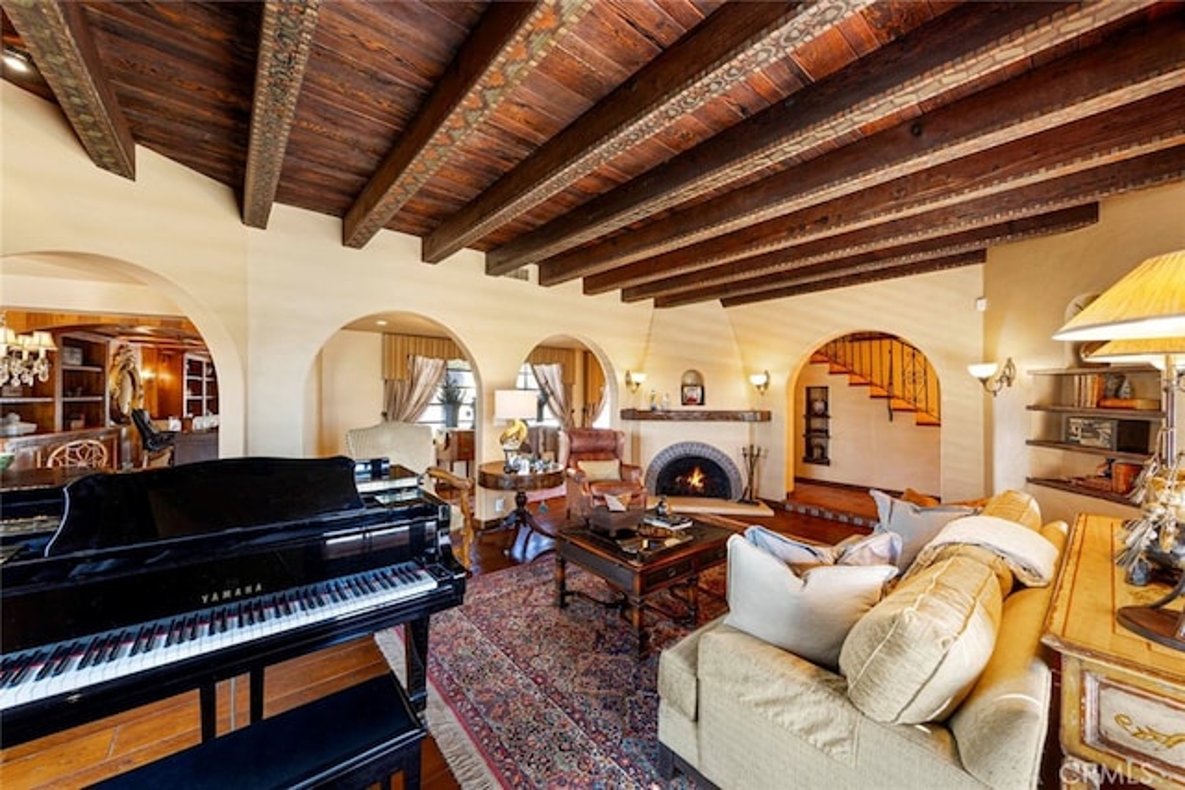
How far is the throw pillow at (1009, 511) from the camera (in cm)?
228.9
